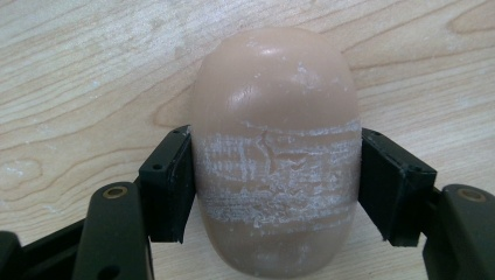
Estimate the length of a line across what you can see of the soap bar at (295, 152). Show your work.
True size ≈ 5.0 cm
Opposite edges: (193, 152), (360, 152)
Size in the image = 360 - 193 = 167 px
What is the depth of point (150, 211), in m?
0.07
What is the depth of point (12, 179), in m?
0.11
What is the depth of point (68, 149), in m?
0.11
